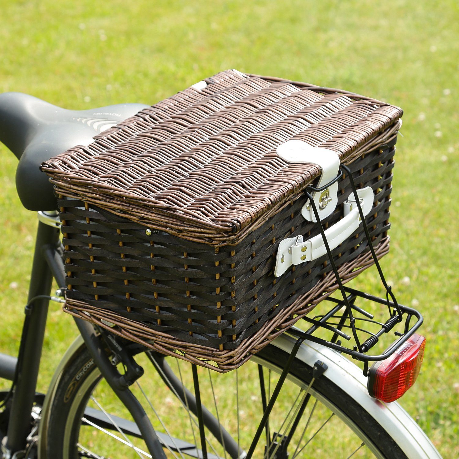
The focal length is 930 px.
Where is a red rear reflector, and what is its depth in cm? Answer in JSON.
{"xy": [397, 371], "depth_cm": 95.9}
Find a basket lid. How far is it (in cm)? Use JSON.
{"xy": [217, 152], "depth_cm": 97.0}
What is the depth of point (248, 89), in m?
1.11
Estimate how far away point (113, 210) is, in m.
0.92
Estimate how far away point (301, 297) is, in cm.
98.4
